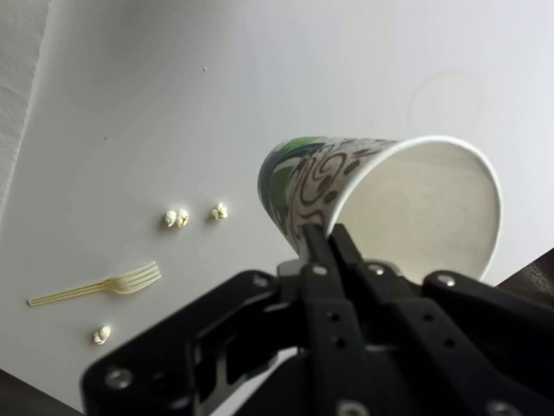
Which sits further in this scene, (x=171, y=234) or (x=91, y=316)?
(x=91, y=316)

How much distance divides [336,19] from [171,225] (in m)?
0.239

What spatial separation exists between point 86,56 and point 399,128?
28.8 cm

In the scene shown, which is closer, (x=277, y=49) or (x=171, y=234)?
(x=277, y=49)

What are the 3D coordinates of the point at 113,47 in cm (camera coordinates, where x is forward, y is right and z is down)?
(34.7, -13.7, -13.5)

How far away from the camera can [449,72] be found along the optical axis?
395mm

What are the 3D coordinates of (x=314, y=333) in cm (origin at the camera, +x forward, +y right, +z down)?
(9.3, 0.8, 2.7)

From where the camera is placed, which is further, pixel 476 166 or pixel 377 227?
pixel 377 227

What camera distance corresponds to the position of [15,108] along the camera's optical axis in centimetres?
35.7

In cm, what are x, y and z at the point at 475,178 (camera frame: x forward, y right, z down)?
(19.3, 8.7, -1.3)

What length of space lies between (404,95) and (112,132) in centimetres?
27.0

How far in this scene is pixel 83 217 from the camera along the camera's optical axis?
412 mm

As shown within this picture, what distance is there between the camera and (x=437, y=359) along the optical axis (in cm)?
8.7

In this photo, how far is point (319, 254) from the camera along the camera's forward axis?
5.66 inches

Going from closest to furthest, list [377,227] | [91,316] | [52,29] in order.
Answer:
[377,227]
[52,29]
[91,316]

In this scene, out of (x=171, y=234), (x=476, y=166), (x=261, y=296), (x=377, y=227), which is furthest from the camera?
(x=171, y=234)

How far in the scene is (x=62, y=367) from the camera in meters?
0.496

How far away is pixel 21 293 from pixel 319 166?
0.405m

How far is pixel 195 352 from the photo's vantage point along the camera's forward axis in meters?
0.093

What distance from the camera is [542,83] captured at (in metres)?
0.411

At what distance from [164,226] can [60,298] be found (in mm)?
149

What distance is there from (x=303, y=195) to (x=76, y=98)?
0.884 feet

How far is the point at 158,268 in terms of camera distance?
17.65 inches
